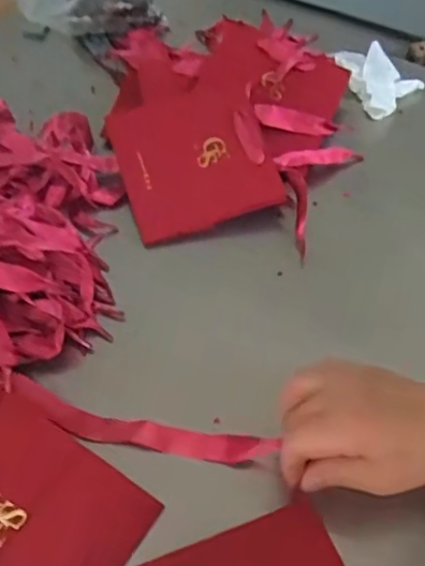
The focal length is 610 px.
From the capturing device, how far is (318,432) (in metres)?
0.36

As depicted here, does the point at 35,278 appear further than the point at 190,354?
No

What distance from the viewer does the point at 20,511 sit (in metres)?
0.42

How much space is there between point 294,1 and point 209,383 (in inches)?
69.24

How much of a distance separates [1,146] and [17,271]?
0.568 feet

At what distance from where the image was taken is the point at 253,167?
1.877 feet

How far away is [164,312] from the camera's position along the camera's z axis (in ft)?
3.00

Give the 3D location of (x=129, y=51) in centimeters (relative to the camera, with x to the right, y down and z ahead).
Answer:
(-9.2, -25.8, 69.4)

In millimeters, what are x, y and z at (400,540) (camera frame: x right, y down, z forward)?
(147, 201, 462)

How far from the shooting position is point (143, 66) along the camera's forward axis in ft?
2.13

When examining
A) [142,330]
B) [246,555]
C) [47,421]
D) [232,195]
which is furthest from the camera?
[142,330]

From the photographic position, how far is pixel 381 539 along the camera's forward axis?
472 millimetres

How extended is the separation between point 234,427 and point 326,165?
47.9 cm

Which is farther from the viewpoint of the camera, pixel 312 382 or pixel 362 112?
pixel 362 112

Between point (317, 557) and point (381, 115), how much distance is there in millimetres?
446

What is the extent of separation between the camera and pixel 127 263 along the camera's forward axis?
890mm

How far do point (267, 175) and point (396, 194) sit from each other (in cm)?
14.2

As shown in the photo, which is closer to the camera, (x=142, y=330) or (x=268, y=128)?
(x=268, y=128)

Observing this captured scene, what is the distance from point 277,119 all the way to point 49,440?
36.6 cm

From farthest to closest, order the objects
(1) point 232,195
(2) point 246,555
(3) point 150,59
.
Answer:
(3) point 150,59, (1) point 232,195, (2) point 246,555

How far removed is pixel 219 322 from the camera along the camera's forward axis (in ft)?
3.04

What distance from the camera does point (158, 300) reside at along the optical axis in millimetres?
908

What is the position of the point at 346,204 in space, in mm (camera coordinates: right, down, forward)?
(131, -77, 592)
